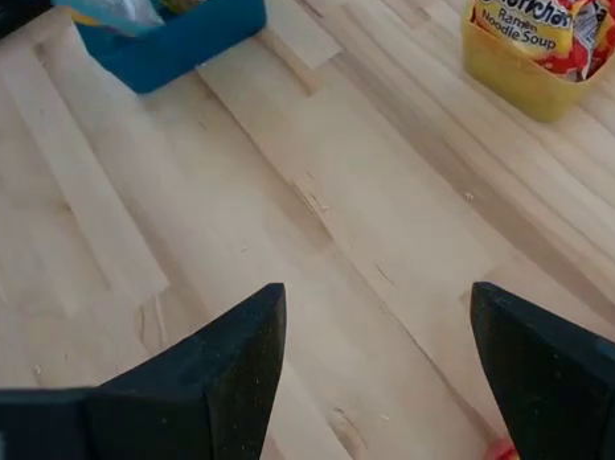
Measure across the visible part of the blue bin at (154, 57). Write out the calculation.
True size: about 17.3 cm
Edges: (98, 62), (265, 20)
Apparent size = sqrt((265 - 98)^2 + (62 - 20)^2) = 172 px
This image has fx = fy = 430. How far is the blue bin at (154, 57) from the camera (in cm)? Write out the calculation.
Distance from the camera = focal length * true size / apparent size = 430 * 17.3 / 172 = 43.2 cm
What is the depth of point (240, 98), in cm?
44.6
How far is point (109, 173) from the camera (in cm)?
43.1
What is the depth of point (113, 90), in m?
0.470
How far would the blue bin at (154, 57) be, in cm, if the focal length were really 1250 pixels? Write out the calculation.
Distance from the camera = focal length * true size / apparent size = 1250 * 17.3 / 172 = 125.7 cm
